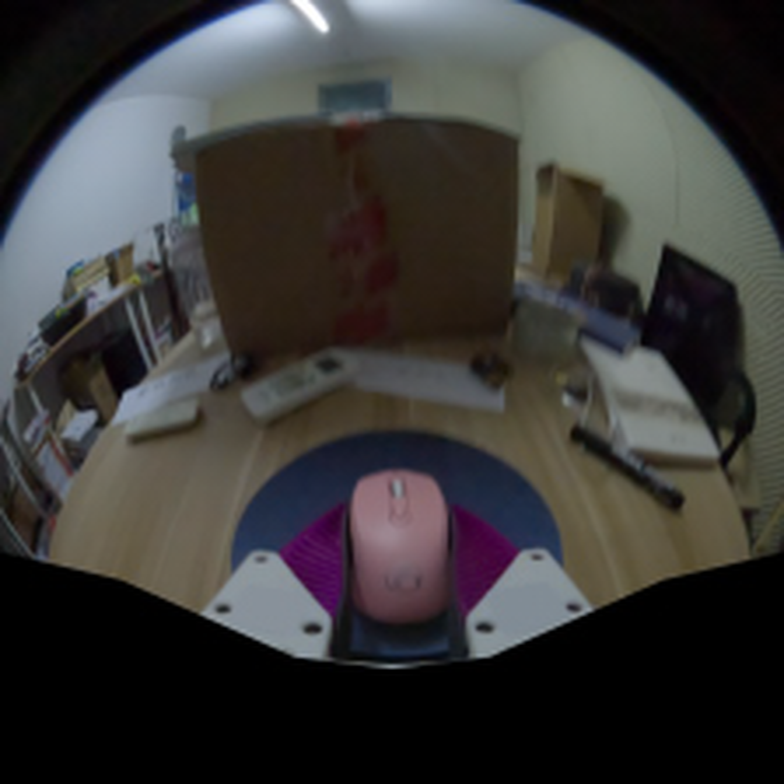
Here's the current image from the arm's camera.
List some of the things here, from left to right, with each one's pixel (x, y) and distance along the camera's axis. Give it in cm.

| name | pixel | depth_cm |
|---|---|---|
| white paper sheet | [194, 379] | 36.9 |
| white remote control | [302, 383] | 31.8 |
| cardboard box | [316, 236] | 31.5 |
| dark blue round mat | [323, 477] | 23.0 |
| white paper sheet | [379, 372] | 35.8 |
| cardboard box | [568, 204] | 141.6 |

